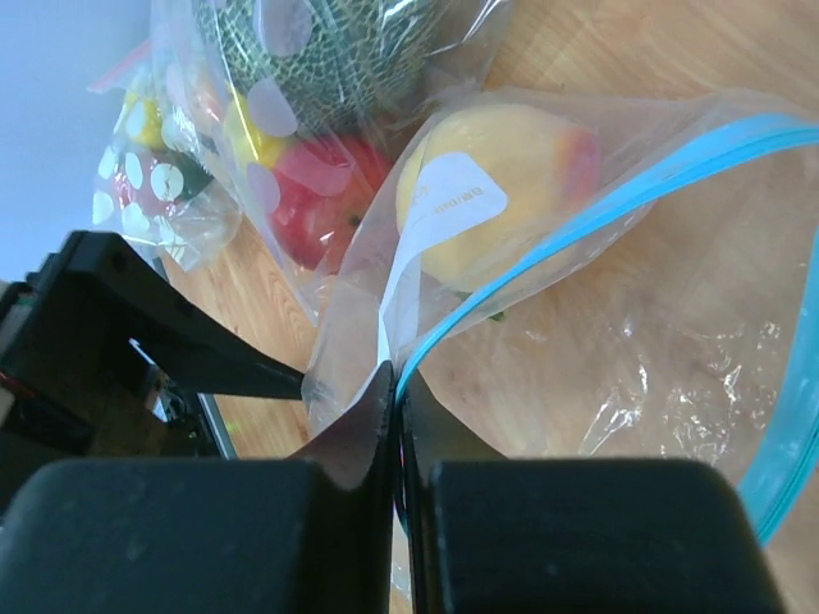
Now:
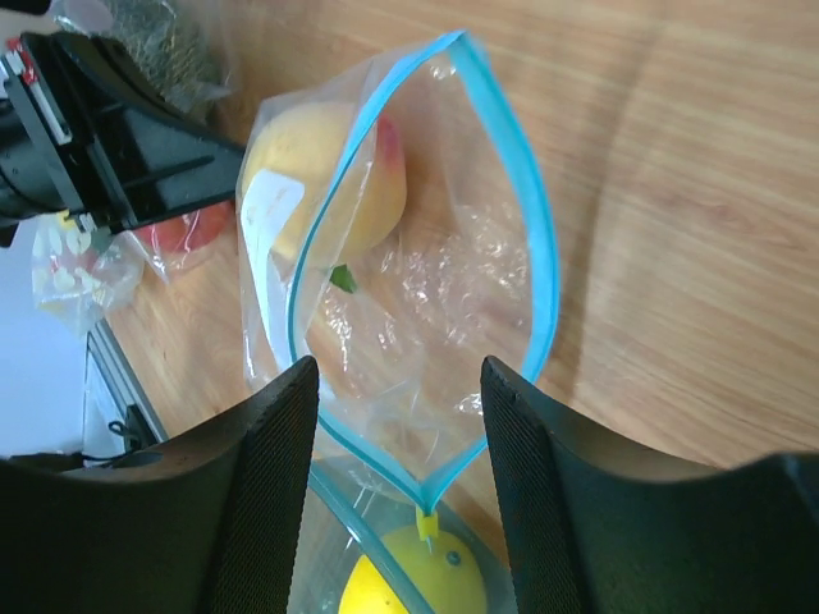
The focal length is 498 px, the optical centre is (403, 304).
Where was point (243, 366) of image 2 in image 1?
hidden
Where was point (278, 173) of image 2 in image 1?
moved
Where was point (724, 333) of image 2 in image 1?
out of view
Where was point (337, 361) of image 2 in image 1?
hidden
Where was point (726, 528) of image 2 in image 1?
on the gripper
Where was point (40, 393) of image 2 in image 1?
hidden
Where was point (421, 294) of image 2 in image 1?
hidden
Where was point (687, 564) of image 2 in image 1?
on the gripper
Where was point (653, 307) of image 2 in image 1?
out of view
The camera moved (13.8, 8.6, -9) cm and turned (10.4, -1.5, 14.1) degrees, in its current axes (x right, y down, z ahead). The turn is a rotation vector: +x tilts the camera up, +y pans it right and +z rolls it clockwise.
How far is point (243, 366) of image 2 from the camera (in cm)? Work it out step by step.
Match in image 1: hidden, so can't triangulate
Depth ≈ 40.7 cm
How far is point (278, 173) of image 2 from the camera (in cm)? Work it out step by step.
Match in image 1: it moved, so can't triangulate
Depth ≈ 22.0 cm
